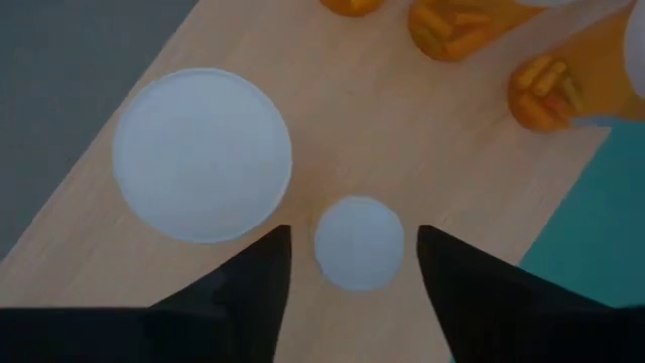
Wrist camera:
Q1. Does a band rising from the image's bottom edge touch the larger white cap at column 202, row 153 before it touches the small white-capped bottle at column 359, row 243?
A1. no

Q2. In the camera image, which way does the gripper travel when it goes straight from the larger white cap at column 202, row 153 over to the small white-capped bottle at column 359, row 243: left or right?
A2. right

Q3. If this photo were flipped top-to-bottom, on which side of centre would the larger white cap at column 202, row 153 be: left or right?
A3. left

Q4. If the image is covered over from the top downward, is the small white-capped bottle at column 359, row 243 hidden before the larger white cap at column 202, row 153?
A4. no

